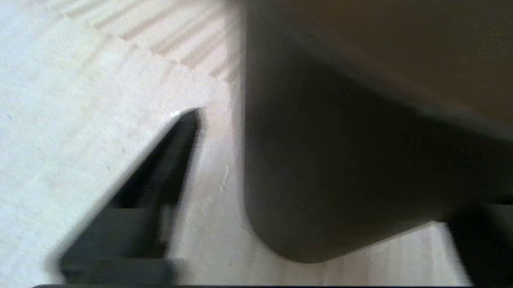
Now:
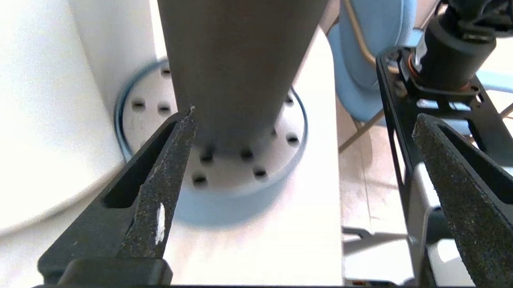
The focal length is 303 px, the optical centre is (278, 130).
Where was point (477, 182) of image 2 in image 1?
on the gripper
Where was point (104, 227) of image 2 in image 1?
on the gripper
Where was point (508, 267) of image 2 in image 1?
on the gripper
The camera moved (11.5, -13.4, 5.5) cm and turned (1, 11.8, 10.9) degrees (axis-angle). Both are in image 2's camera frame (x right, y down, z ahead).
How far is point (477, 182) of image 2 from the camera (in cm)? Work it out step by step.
Match in image 1: it moves with the camera, so can't triangulate
Estimated depth ≈ 8.3 cm
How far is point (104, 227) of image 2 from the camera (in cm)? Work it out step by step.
Match in image 1: it moves with the camera, so can't triangulate
Estimated depth ≈ 7.0 cm
